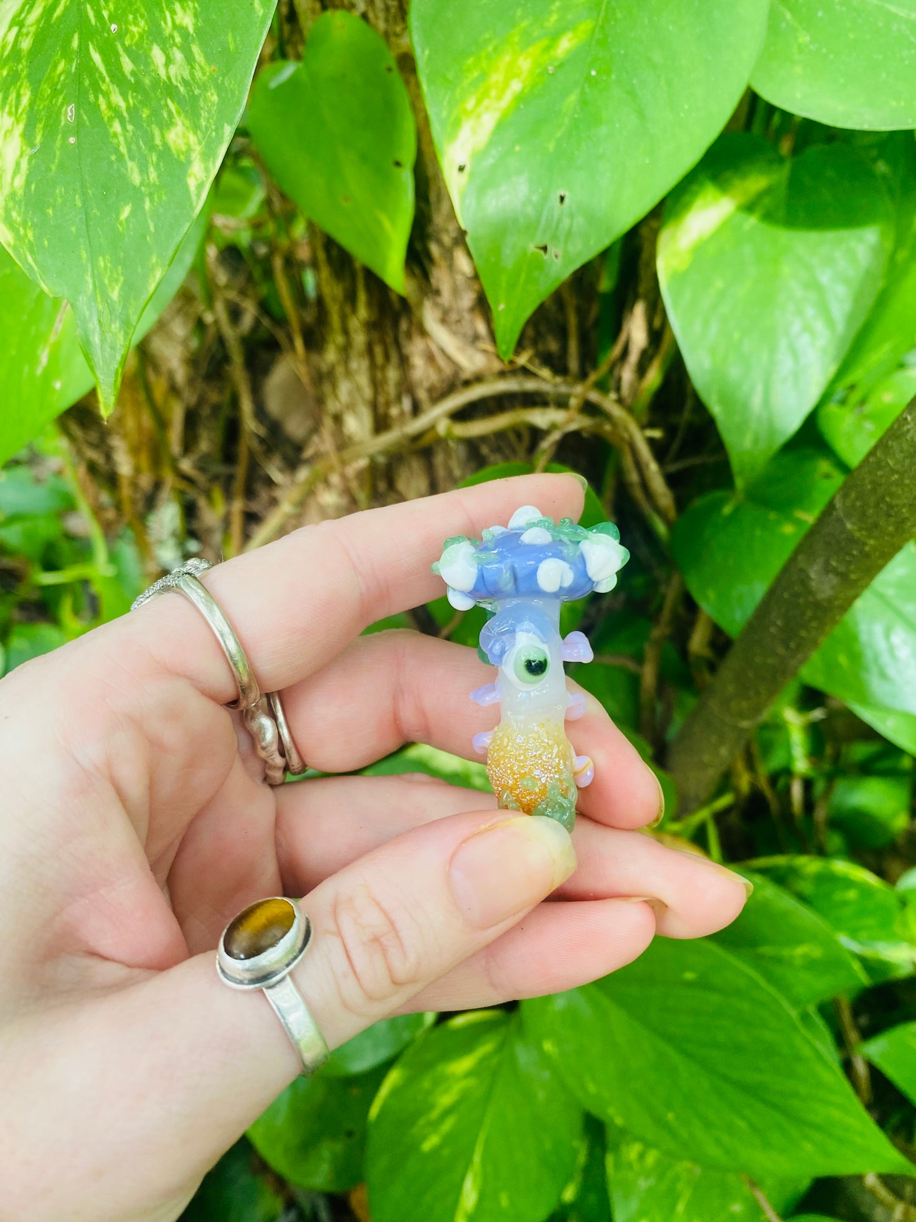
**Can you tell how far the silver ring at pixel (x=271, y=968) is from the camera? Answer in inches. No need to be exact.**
Somewhere near 5 inches.

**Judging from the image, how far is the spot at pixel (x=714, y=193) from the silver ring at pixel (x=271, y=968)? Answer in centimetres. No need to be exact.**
Roughly 13 centimetres in a straight line.

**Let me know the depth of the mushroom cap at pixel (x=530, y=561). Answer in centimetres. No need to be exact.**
Roughly 14 centimetres.

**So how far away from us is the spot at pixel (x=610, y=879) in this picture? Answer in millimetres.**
160 millimetres or so.

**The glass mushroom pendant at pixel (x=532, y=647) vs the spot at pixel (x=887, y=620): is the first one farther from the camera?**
No.

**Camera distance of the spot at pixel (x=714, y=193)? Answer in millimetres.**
I'd estimate 167 millimetres.

